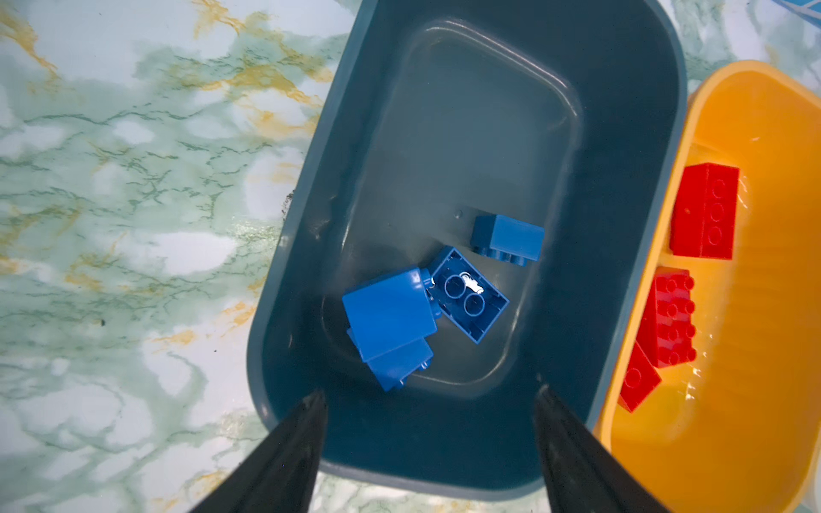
Operator: When the red bricks near <704, 210> and the blue bricks near <391, 319> are slid together sideways, which edge of the red bricks near <704, 210> makes contact, right or left? Format: JSON
Robot: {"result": "left"}
Operator: Which direction, right or left from the camera's perspective, does the blue bricks near <391, 319> travel if someone pushes it directly away from the red bricks near <704, 210>? Format: JSON
Robot: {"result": "left"}
